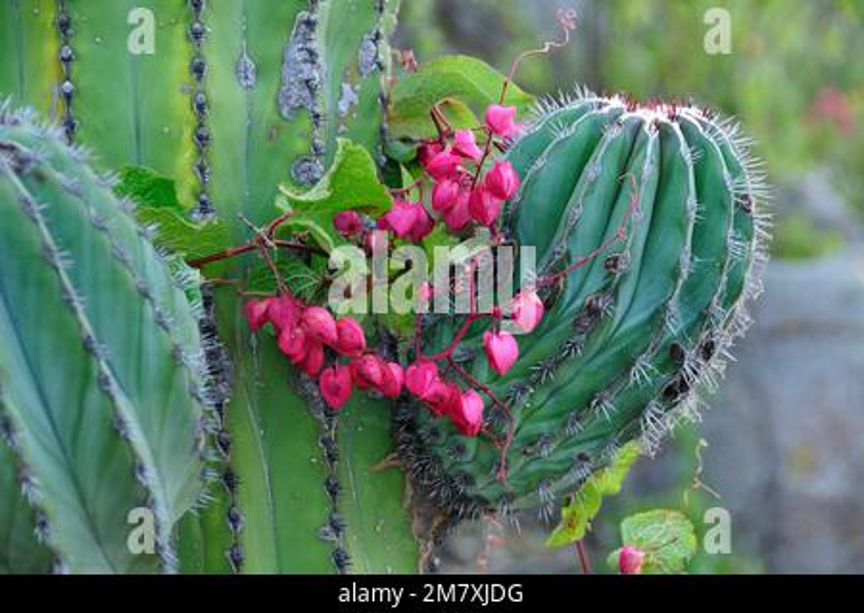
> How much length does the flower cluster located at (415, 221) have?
Probably 10.8 cm.
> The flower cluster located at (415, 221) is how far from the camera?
Approximately 74.6 cm.
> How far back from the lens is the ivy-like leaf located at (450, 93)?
About 80.1 cm.
